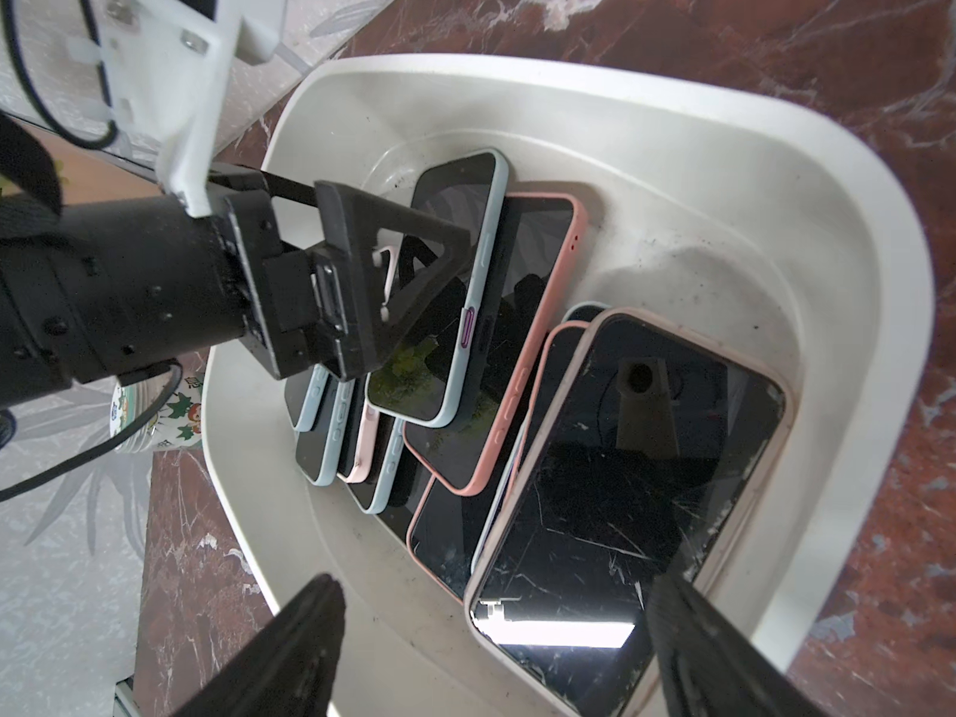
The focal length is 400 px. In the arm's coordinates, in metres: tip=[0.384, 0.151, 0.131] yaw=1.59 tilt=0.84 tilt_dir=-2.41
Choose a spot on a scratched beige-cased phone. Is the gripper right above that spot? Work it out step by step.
Scratched beige-cased phone: at (630, 472)
Where the gripper would land: (621, 519)
Gap right in the picture ≈ 0.003 m
Gap up in the picture ≈ 0.017 m
Picture right, in the arm's axes = (cos(yaw), sin(yaw)) = (cos(1.59), sin(1.59)) = (-0.019, 1.000)
Picture up, in the arm's axes = (-sin(yaw), cos(yaw)) = (-1.000, -0.019)
Move = gap right · picture right + gap up · picture up = 0.003 · (-0.019, 1.000) + 0.017 · (-1.000, -0.019) = (-0.017, 0.003) m
Target = tip + move = (0.384, 0.151) + (-0.017, 0.003) = (0.367, 0.154) m
Distance to move = √((-0.017)² + 0.003²) = 0.017 m
Lined up (within 0.02 m)? 0.017 < 0.02, so yes
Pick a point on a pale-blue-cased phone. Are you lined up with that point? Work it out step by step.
Pale-blue-cased phone: at (462, 186)
Where the gripper would land: (621, 519)
Gap right in the picture ≈ -0.089 m
Gap up in the picture ≈ 0.164 m
Picture right, in the arm's axes = (cos(yaw), sin(yaw)) = (cos(1.59), sin(1.59)) = (-0.019, 1.000)
Picture up, in the arm's axes = (-sin(yaw), cos(yaw)) = (-1.000, -0.019)
Move = gap right · picture right + gap up · picture up = -0.089 · (-0.019, 1.000) + 0.164 · (-1.000, -0.019) = (-0.162, -0.092) m
Target = tip + move = (0.384, 0.151) + (-0.162, -0.092) = (0.222, 0.059) m
Distance to move = √((-0.162)² + (-0.092)²) = 0.186 m
Lined up (within 0.02 m)? 0.186 ≥ 0.02, so no
